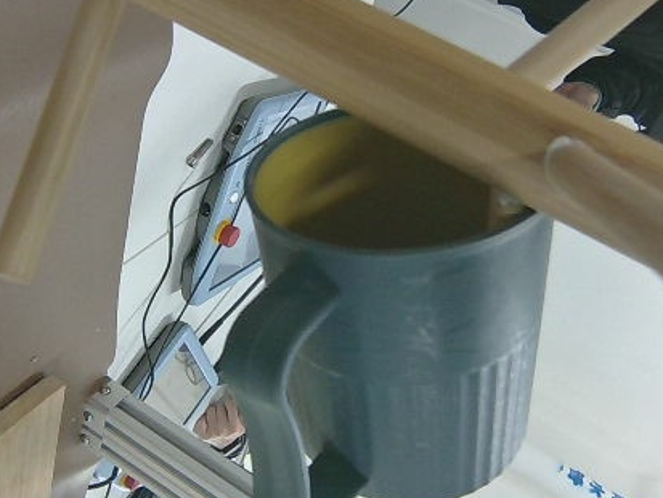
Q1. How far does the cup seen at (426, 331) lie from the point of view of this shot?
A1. Approximately 17.7 centimetres.

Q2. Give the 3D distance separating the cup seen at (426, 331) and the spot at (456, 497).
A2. That's roughly 7.0 centimetres.

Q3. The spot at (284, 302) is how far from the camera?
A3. The depth is 16.7 centimetres.

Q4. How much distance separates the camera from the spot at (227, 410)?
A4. It's roughly 146.9 centimetres from the lens.

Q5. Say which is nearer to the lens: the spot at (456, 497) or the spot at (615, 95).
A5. It's the spot at (456, 497).

